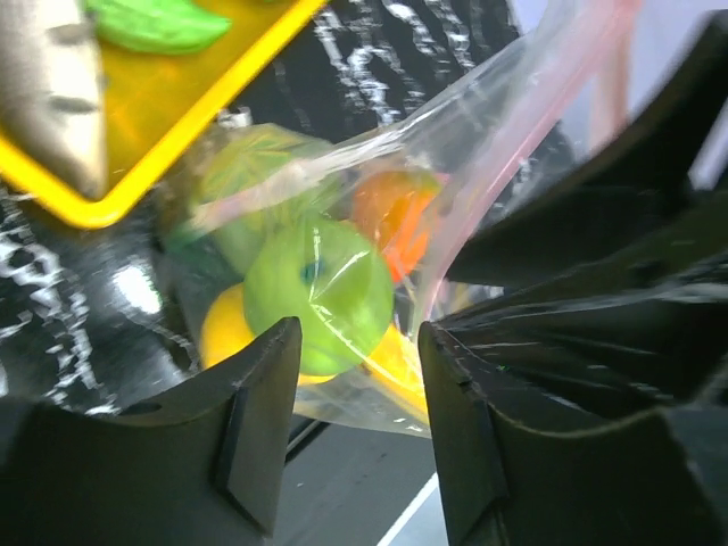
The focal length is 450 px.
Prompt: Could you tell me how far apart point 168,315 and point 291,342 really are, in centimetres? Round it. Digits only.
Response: 21

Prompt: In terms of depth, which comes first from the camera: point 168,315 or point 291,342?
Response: point 291,342

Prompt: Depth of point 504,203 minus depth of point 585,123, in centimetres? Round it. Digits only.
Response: -11

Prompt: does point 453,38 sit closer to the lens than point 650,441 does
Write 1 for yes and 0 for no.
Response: 0

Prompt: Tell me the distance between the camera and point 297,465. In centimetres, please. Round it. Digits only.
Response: 35

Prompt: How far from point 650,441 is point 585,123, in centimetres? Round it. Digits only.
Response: 69

